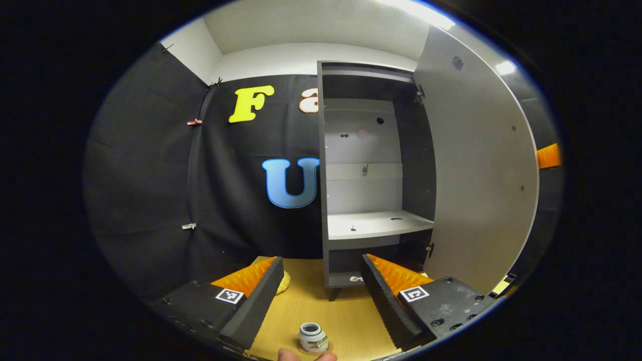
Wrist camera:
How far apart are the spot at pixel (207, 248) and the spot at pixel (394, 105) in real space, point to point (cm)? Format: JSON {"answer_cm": 141.6}
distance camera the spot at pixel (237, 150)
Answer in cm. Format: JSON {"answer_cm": 81.0}
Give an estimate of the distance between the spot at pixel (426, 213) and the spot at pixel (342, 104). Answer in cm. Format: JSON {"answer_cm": 64.4}
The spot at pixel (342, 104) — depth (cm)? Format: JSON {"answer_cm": 67.5}
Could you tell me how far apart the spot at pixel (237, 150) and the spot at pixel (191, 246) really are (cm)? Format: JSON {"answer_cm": 71.8}
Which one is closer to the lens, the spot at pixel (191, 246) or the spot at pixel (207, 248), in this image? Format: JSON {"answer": "spot at pixel (191, 246)"}
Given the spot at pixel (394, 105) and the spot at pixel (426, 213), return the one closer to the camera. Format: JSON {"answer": "spot at pixel (426, 213)"}
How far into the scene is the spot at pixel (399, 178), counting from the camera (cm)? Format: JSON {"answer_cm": 67.5}
